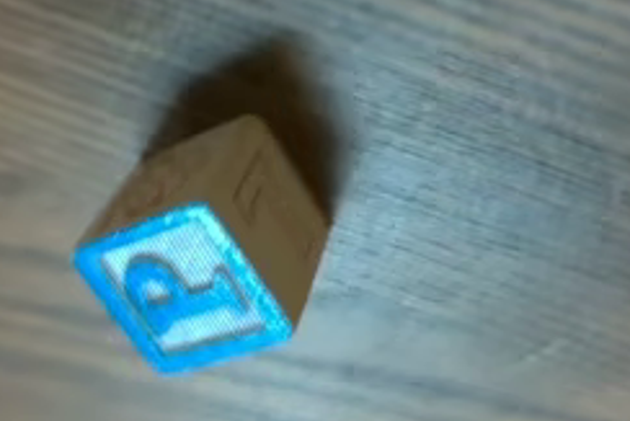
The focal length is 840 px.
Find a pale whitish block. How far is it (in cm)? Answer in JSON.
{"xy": [200, 251], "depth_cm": 13.2}
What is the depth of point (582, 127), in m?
0.137
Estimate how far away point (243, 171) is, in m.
0.140
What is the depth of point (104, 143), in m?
0.165
